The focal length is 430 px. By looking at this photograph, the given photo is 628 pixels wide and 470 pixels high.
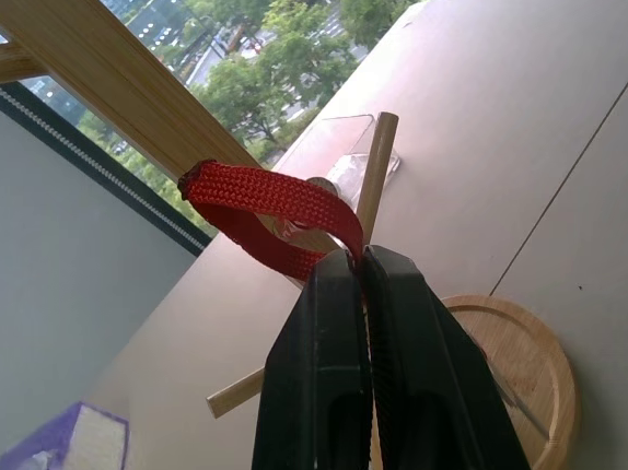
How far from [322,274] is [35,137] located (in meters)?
0.913

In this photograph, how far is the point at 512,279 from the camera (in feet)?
0.923

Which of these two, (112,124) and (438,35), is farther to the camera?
(438,35)

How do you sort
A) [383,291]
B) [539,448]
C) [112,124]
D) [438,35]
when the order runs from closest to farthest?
[383,291] → [112,124] → [539,448] → [438,35]

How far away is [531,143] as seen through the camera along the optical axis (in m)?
0.352

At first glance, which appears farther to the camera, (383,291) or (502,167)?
(502,167)

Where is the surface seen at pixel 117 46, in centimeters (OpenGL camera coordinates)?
(-5.5, 5.3, -12.2)

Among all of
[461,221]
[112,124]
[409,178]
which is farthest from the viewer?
[409,178]

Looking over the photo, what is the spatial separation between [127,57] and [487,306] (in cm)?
23.6

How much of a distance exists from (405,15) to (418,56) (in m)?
0.227

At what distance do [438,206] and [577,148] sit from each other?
0.375 ft

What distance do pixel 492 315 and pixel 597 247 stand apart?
0.250ft

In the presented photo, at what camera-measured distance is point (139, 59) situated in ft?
0.413

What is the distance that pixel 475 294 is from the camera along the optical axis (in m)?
0.276

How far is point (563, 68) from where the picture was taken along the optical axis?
1.264 feet

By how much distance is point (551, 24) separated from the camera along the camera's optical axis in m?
0.446

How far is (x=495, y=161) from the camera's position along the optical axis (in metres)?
0.367

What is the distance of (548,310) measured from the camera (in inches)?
9.93

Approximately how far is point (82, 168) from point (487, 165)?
2.515 feet

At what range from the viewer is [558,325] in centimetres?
24.3

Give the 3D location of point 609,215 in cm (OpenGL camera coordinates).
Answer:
(18.7, 1.2, -26.6)

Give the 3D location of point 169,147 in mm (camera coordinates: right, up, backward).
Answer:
(-44, 27, -132)
